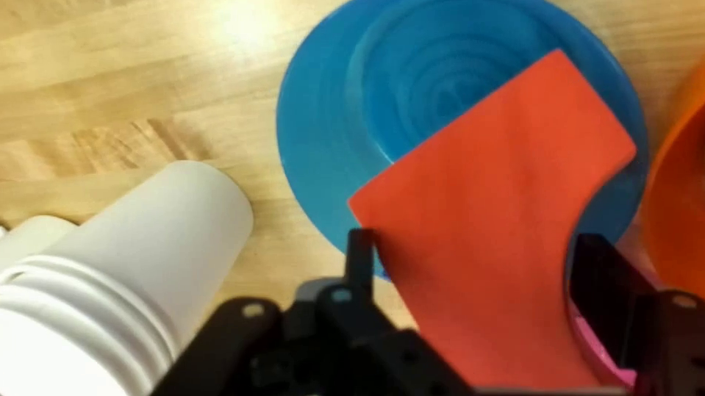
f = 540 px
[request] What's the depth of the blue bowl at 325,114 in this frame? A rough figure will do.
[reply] 22 cm.
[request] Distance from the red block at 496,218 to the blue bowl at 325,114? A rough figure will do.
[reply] 10 cm.
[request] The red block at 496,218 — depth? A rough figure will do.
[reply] 14 cm.
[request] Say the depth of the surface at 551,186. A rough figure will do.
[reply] 14 cm.
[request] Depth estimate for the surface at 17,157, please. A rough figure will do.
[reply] 33 cm.
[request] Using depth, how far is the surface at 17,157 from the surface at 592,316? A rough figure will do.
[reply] 33 cm.
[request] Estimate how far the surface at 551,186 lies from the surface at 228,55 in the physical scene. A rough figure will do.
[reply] 16 cm.
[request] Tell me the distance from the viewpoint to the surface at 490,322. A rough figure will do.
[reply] 14 cm.
